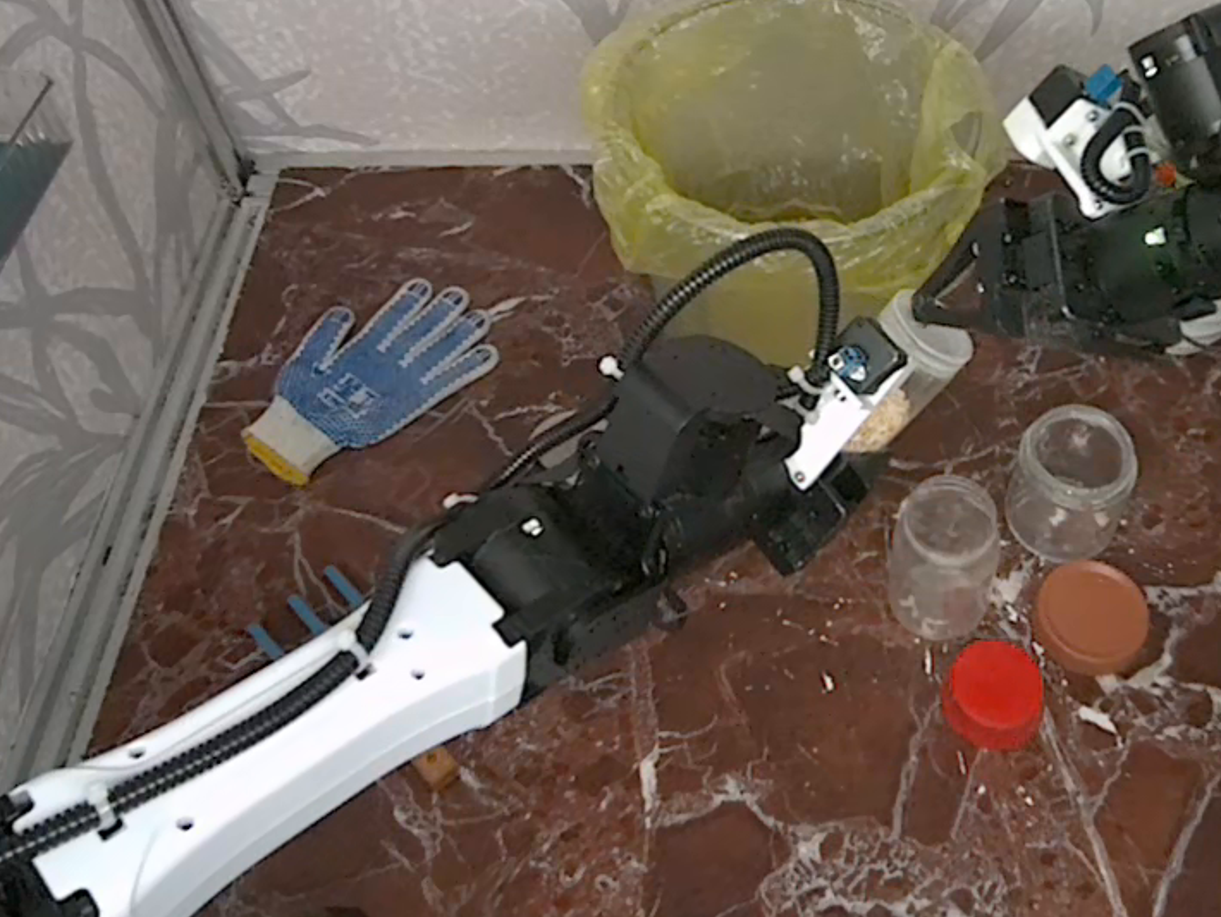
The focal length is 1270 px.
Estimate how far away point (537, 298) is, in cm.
113.0
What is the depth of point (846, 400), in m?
0.64
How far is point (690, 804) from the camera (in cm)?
85.2
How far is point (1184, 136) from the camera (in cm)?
56.4
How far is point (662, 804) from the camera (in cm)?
85.3
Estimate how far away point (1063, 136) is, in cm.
66.0
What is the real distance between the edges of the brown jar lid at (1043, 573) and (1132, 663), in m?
0.09
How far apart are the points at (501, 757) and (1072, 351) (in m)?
0.49
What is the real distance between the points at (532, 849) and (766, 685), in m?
0.19
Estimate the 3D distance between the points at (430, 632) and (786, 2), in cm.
58.5
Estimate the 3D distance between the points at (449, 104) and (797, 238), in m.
0.73
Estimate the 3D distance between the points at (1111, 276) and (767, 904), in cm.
48.3
